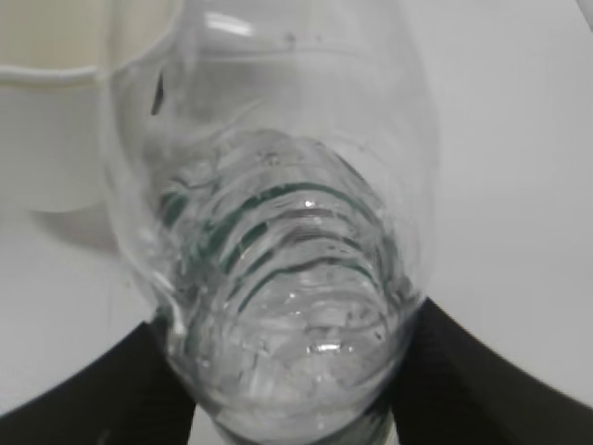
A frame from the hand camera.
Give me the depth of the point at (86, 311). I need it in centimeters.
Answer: 18.2 cm.
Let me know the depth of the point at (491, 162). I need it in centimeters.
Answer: 31.1 cm.
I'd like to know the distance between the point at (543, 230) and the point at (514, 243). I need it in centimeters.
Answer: 2.9 cm.
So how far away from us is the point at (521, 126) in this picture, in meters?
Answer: 0.343 m.
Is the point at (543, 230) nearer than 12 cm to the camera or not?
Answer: No.
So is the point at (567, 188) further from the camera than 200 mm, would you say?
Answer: Yes.
